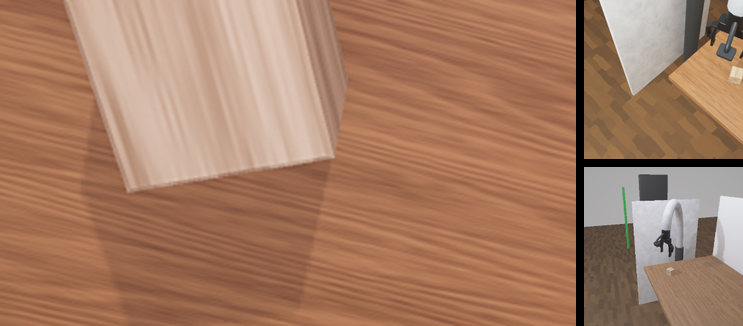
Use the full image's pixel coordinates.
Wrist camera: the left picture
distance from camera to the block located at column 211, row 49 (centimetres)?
21.0 cm
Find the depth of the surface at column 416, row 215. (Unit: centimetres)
27.1 cm
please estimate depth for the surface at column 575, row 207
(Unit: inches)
10.4 in
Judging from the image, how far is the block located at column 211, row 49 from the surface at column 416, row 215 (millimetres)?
84 mm
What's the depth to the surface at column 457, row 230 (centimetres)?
27.1 cm
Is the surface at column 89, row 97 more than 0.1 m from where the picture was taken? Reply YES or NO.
YES
